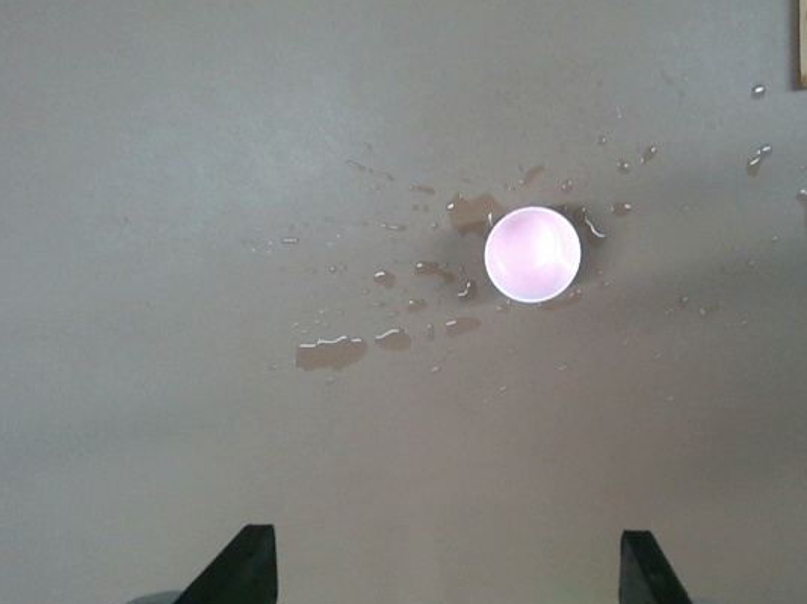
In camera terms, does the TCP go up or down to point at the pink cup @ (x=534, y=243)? Up.
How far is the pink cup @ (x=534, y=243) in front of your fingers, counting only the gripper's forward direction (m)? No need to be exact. 0.35 meters.
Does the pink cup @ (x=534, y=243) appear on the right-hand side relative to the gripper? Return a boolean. True
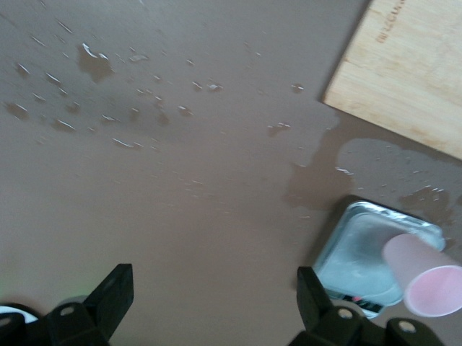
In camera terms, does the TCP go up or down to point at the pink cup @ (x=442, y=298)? Down.
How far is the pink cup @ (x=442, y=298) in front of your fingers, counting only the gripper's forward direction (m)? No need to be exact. 0.16 meters.
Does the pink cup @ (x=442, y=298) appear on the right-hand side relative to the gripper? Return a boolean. True
